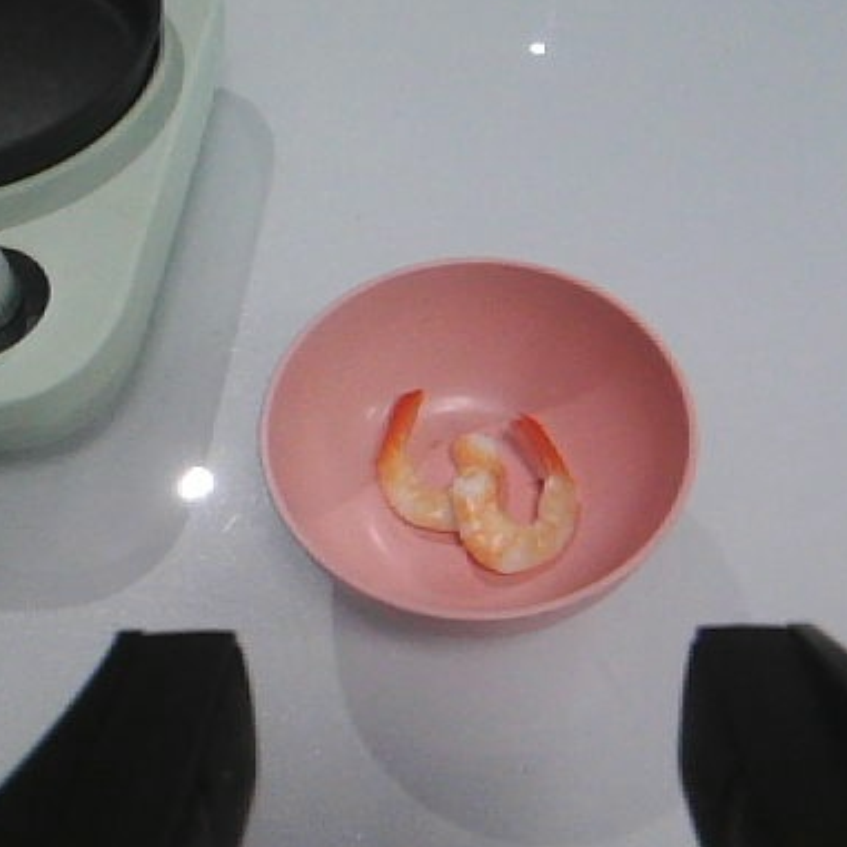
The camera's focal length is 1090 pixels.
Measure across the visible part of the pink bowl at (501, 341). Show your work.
Physical size: about 13.3 cm
Edges: (261, 440), (696, 440)
Apparent size = 696 - 261 = 435 px
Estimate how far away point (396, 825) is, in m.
0.329
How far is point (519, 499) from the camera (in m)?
0.371
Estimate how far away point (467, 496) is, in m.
0.365
